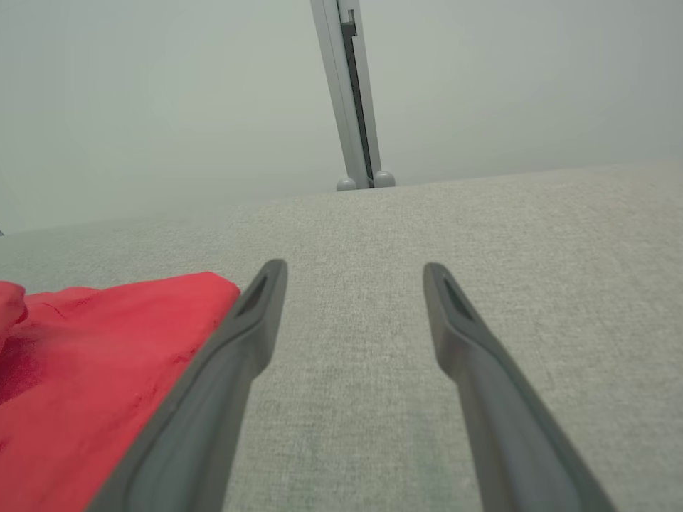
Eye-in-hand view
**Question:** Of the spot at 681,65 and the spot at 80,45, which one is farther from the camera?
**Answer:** spot at 80,45

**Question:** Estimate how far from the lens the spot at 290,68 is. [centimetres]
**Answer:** 55.4

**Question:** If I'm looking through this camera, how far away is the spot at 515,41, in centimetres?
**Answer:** 48.4

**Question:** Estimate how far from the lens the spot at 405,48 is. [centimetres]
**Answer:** 51.8

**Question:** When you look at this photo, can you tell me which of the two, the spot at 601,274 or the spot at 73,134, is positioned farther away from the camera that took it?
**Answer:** spot at 73,134

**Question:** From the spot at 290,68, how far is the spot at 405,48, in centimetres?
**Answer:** 18.2

